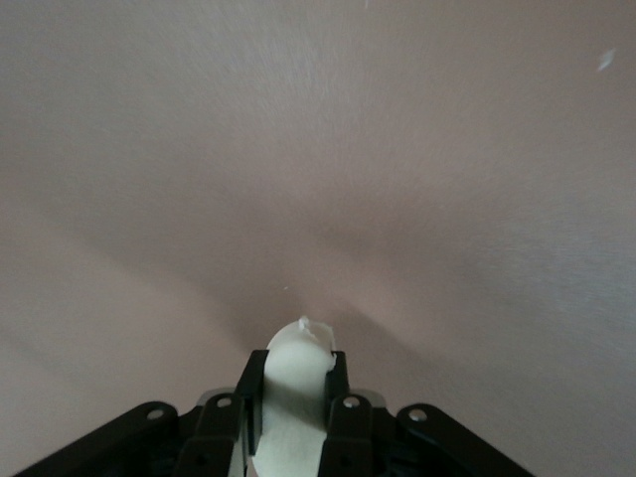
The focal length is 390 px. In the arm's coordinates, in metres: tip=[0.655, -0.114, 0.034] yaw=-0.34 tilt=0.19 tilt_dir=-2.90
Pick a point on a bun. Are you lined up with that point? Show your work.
Bun: pixel (295, 393)
Where the gripper would land: (296, 388)
Gap right in the image ≈ 0.007 m
Gap up in the image ≈ 0.014 m
Image right, in the arm's axes = (cos(yaw), sin(yaw)) = (cos(-0.34), sin(-0.34)) = (0.943, -0.333)
Image up, in the arm's axes = (-sin(yaw), cos(yaw)) = (0.333, 0.943)
Move = gap right * image right + gap up * image up = 0.007 * (0.943, -0.333) + 0.014 * (0.333, 0.943) = (0.011, 0.011) m
New position = tip + move = (0.655, -0.114) + (0.011, 0.011) = (0.666, -0.103) m
Length of the move = sqrt(0.011^2 + 0.011^2) = 0.016 m
Lined up (within 0.02 m)? 0.016 < 0.02, so yes
